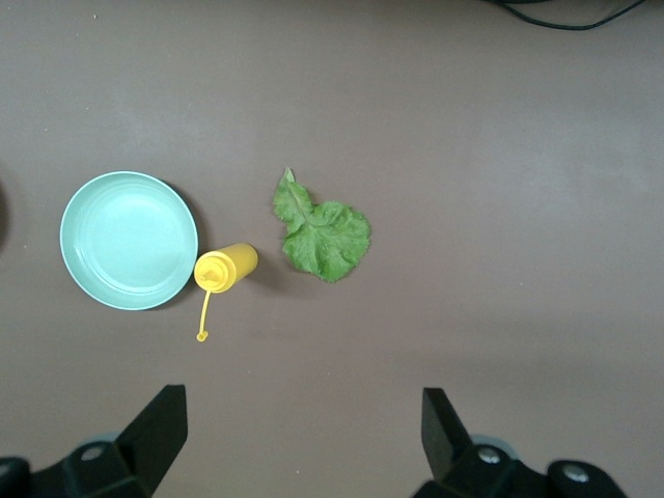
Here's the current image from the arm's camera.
hey, in this photo is the green lettuce leaf at column 326, row 241 on the left or right side of the yellow squeeze bottle at column 224, row 267? Right
Does 39 cm of forward motion overshoot the yellow squeeze bottle at column 224, row 267, in terms of where the gripper's fingertips end up? Write 1 for yes and 0 for no. 1
